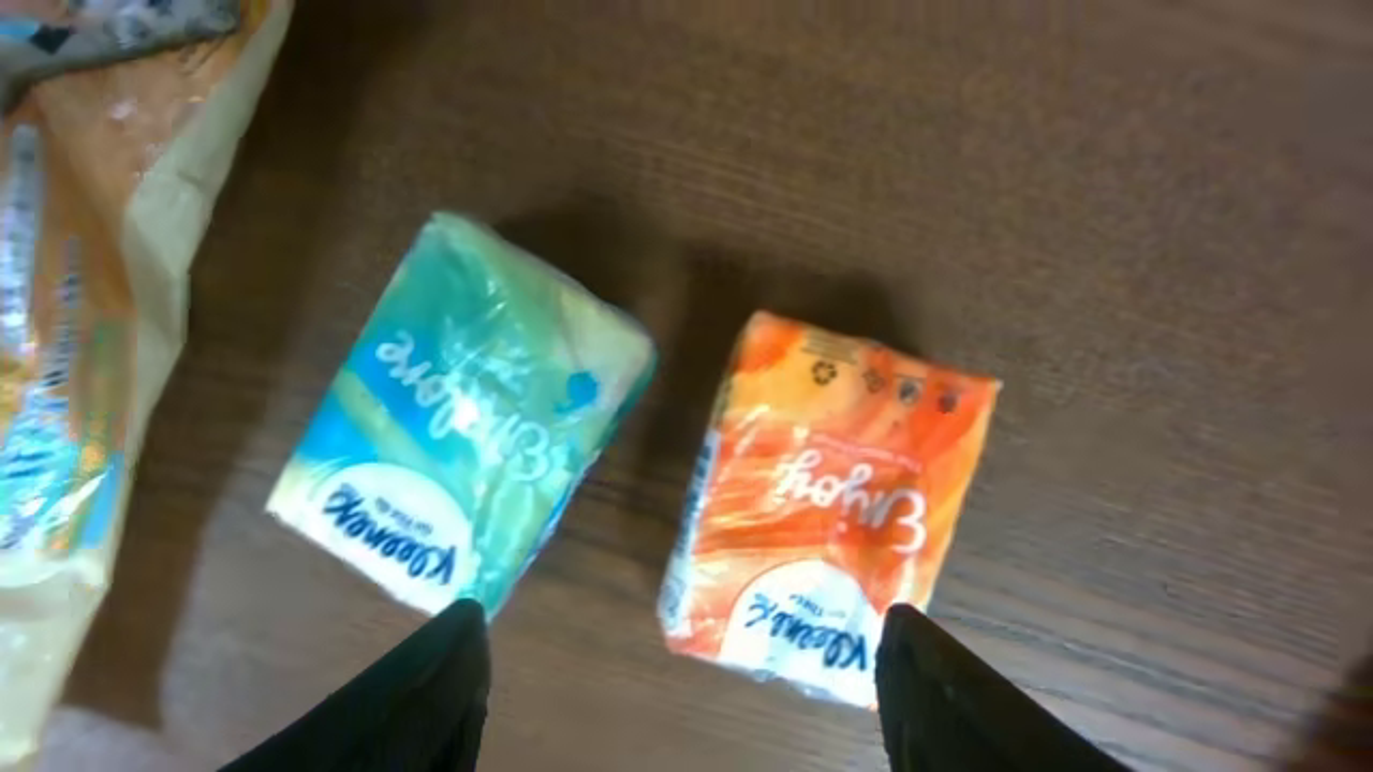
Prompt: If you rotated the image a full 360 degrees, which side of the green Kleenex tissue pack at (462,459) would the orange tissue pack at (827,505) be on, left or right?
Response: Right.

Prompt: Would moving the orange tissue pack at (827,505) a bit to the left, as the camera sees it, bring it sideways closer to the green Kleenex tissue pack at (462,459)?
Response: Yes.

